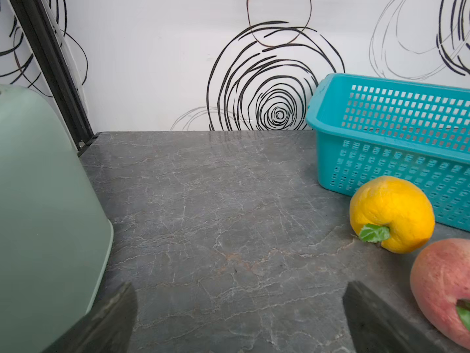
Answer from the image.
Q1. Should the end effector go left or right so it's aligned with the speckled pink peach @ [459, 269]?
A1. Right, no doubt.

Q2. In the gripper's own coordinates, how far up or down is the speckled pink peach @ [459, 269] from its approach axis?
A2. It's 5.1 cm down.

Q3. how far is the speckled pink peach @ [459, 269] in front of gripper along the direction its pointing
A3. Close to 5.2 cm.

